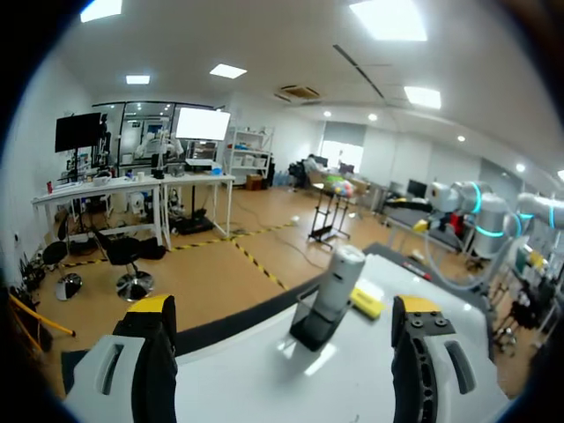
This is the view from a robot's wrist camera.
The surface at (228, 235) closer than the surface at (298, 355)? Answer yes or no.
no

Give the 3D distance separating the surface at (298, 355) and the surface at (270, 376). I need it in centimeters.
about 7 cm

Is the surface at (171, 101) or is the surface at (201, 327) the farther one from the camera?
the surface at (171, 101)

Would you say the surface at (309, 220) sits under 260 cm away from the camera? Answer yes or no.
no

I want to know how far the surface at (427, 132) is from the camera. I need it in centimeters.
about 325 cm

